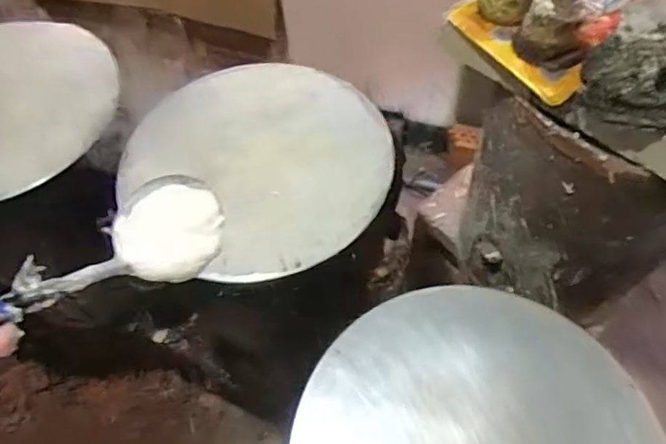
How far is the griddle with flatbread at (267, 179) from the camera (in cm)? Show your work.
Edge pixels: (117, 173), (395, 173)
Real span ≈ 40.0 cm
Span in the image = 395 - 117 = 278 px
Focal length ≈ 580 px
Distance from the camera = focal length · real span / span in the image = 580 · 40.0 / 278 = 83.5 cm
